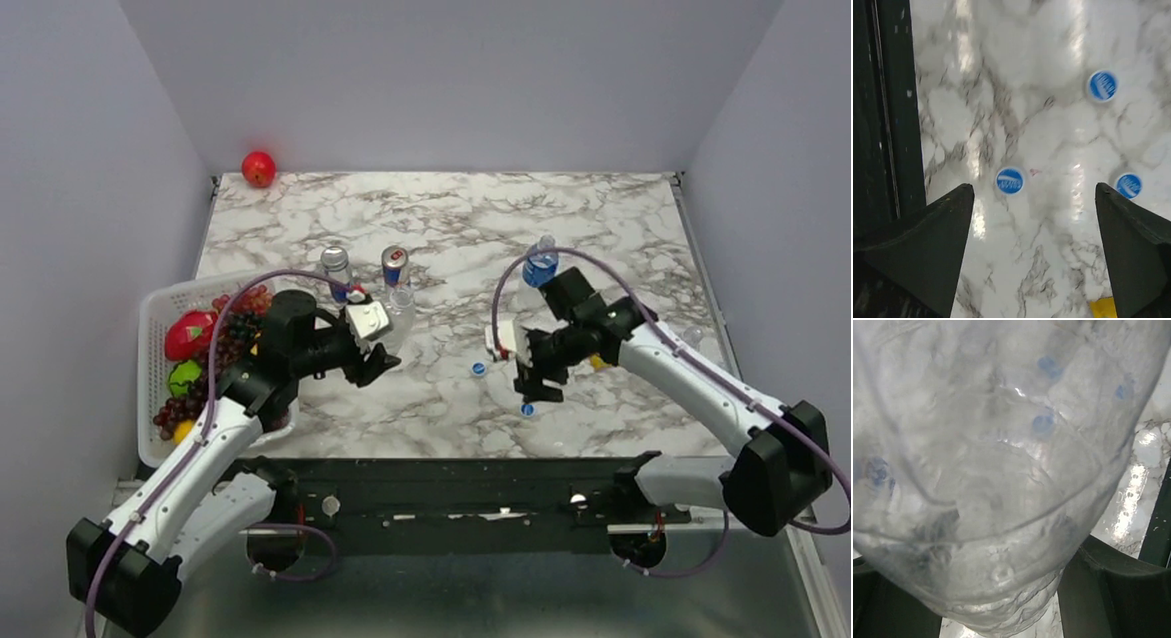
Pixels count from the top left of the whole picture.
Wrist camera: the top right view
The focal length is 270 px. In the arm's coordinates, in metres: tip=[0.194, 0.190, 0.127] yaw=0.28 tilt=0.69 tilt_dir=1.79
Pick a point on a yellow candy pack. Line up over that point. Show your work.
Yellow candy pack: at (1104, 307)
Going straight down, the gripper lands at: (1032, 152)
Offset right in the picture ≈ 0.073 m
Offset up in the picture ≈ -0.168 m
Picture right, in the arm's axes = (cos(yaw), sin(yaw)) = (cos(0.28), sin(0.28)) = (0.961, 0.276)
Picture up, in the arm's axes = (-sin(yaw), cos(yaw)) = (-0.276, 0.961)
Move = offset right × picture right + offset up × picture up = 0.073 × (0.961, 0.276) + (-0.168) × (-0.276, 0.961) = (0.117, -0.141) m
Goal = tip + move = (0.194, 0.190) + (0.117, -0.141) = (0.311, 0.049) m
Distance to move = √(0.117² + (-0.141)²) = 0.183 m
Lined up before moving (within 0.02 m)? 0.183 ≥ 0.02, so no
